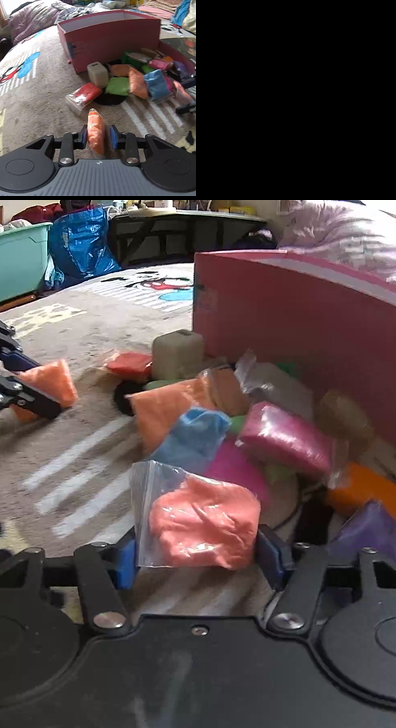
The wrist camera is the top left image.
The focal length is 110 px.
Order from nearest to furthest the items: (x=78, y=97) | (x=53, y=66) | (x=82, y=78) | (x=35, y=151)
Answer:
(x=35, y=151) < (x=78, y=97) < (x=82, y=78) < (x=53, y=66)

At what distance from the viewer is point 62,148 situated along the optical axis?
75 millimetres

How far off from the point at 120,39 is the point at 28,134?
0.279 metres

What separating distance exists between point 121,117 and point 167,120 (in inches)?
3.20

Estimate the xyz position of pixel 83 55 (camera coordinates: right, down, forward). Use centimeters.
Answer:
(-3.2, -9.3, 23.5)

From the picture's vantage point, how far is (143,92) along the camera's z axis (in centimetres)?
18.5

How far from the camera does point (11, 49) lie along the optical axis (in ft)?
2.404

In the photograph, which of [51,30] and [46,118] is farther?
[51,30]

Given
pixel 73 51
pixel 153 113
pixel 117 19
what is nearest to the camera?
pixel 153 113

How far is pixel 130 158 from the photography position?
61mm

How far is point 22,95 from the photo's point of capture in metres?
0.247

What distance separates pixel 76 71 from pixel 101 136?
0.594ft

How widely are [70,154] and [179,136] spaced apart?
171 millimetres

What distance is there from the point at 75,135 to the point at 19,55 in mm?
614

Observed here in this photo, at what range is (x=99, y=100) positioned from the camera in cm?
20.4

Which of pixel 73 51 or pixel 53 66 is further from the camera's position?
pixel 53 66

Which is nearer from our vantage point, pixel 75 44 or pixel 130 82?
pixel 130 82

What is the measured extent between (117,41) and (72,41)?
101 millimetres

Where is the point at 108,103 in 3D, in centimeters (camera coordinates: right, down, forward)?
(1.9, 0.9, 19.7)

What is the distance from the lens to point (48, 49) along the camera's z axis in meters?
0.415

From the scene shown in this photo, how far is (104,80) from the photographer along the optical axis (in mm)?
208

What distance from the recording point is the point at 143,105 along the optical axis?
186mm

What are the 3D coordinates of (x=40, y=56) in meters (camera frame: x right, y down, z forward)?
(-0.232, -0.168, 0.387)
